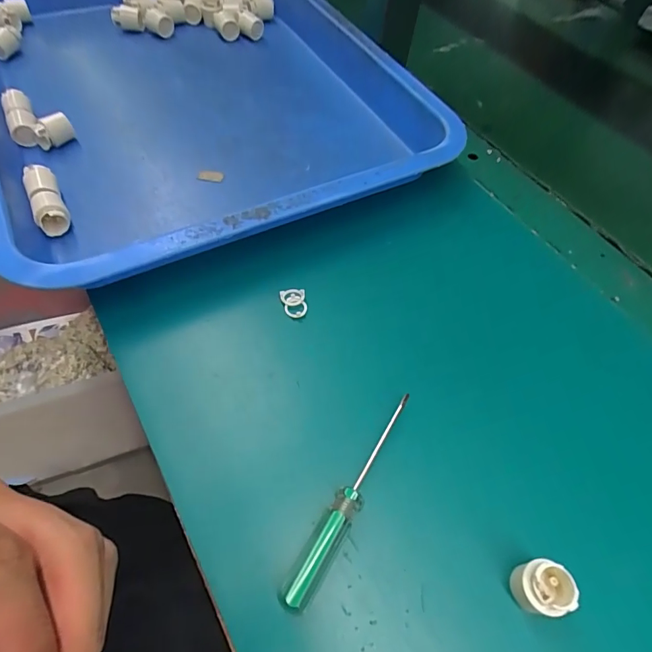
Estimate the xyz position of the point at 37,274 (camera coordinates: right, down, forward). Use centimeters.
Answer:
(-15.9, -2.9, 24.0)

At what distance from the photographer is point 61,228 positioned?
0.299 meters

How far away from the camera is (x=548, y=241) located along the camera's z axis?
1.100 feet

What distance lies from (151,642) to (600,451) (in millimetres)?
304

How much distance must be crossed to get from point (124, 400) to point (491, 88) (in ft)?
1.972

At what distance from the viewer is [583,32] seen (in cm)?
60.0

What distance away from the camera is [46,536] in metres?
0.142

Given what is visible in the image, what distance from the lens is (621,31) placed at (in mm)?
570

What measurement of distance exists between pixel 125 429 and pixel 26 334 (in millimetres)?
664

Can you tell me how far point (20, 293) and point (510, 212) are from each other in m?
1.039

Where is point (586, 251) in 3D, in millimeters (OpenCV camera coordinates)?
(197, -56, 328)

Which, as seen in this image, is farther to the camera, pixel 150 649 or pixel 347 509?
pixel 150 649

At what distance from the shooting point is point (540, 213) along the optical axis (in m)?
0.352

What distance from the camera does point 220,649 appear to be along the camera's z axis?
0.252 m

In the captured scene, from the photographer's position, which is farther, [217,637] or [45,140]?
[45,140]

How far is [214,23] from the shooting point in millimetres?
465

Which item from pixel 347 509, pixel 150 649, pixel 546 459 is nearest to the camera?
pixel 347 509

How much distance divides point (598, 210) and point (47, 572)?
119.1cm

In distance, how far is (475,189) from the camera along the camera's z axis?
0.358m

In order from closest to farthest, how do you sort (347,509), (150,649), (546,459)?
1. (347,509)
2. (150,649)
3. (546,459)

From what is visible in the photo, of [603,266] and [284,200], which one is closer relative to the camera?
[284,200]

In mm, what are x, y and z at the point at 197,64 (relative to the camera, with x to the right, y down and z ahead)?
(-135, -275, 456)

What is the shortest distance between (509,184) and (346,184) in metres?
0.162
